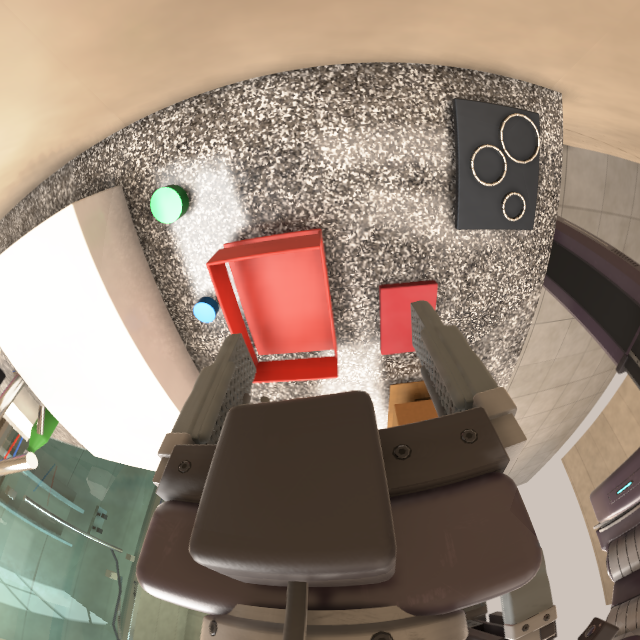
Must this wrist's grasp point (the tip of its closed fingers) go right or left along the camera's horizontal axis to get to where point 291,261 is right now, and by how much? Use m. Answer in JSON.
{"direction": "left", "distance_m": 0.033}

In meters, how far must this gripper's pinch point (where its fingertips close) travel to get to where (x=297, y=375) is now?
0.16

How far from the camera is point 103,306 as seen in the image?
226mm

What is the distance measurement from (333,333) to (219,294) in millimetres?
128

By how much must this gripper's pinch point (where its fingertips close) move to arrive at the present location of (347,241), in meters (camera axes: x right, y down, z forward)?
(0.023, -0.089, 0.113)

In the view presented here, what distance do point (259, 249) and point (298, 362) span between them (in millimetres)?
148

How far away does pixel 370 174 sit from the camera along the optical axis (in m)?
0.23

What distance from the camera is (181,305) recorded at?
1.048ft

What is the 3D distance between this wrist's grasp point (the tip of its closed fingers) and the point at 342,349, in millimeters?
198

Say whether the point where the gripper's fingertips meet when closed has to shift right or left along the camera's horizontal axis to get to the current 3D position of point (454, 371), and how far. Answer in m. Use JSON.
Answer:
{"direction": "right", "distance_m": 0.045}

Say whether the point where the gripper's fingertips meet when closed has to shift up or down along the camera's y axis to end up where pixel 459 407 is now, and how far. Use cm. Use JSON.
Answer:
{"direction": "down", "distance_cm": 1.9}

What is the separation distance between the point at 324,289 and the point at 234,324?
100 millimetres

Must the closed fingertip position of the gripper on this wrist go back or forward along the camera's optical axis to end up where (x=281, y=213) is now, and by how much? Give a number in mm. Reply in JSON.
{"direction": "forward", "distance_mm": 98}

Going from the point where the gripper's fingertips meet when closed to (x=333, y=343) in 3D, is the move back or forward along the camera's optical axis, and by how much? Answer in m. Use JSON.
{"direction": "forward", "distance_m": 0.156}

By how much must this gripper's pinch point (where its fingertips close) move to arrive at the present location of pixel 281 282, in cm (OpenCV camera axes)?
(-4.5, -5.0, 13.1)

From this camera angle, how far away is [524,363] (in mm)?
1617

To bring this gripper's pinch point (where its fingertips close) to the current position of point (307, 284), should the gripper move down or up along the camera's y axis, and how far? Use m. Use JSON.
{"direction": "up", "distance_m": 0.047}

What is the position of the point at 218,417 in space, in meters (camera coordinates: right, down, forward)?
(-0.044, 0.042, 0.111)

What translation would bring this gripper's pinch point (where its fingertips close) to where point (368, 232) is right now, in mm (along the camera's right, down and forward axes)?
(43, -97, 107)

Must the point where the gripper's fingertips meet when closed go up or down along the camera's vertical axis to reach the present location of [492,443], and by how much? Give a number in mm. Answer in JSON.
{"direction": "down", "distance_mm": 20}
